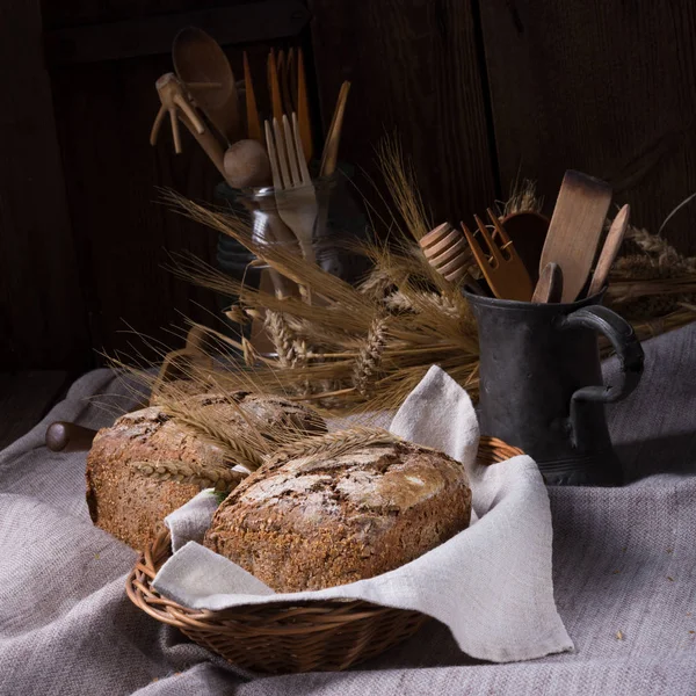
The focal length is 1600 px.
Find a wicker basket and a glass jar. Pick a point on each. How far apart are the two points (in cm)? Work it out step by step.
Wicker basket: pixel (289, 622), depth ~ 108.3 cm
Glass jar: pixel (277, 230), depth ~ 156.5 cm
Difference in the image plane ~ 30.1 cm
Depth difference = 156.5 - 108.3 = 48.2 cm
Total distance = sqrt(difference in the image plane**2 + depth difference**2) = sqrt(30.1**2 + 48.2**2) = 56.8 cm
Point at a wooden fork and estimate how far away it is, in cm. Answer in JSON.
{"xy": [292, 182], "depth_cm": 153.3}
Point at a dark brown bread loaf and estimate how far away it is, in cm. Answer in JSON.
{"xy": [341, 514], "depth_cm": 112.0}
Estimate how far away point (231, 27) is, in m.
1.69
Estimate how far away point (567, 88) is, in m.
1.71
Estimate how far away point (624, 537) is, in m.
1.25
